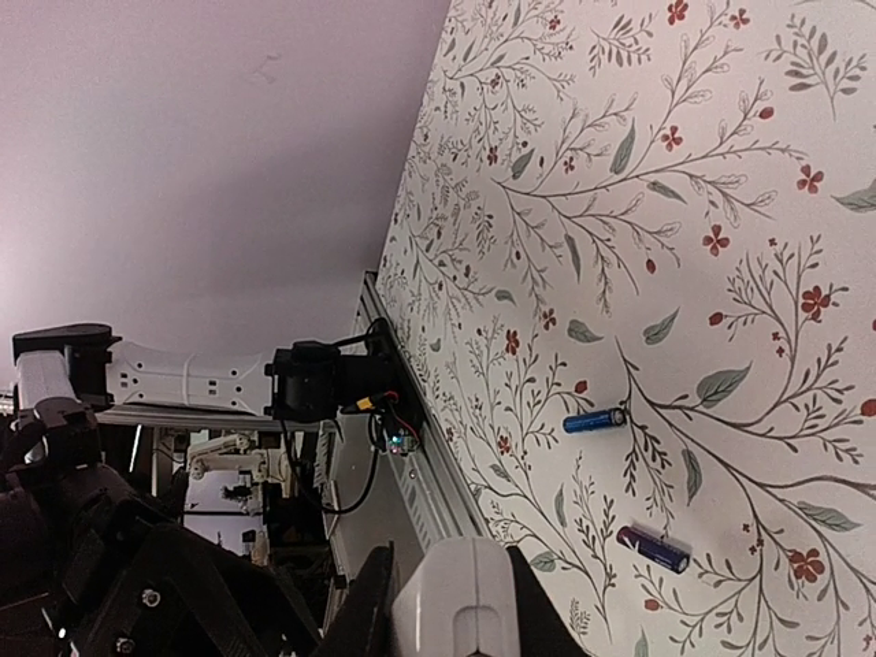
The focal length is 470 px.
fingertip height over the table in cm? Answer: 14.7
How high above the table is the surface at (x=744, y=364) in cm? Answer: 0.0
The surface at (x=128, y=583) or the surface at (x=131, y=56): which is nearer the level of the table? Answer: surface at (x=128, y=583)
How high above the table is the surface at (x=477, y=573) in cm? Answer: 15.3
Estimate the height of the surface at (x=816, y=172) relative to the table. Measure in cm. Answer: 0.0
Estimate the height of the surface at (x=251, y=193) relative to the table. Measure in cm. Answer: 19.2
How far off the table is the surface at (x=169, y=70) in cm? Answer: 33.4
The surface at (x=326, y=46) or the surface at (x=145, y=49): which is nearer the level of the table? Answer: surface at (x=326, y=46)
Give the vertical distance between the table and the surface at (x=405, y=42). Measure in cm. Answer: 3.0
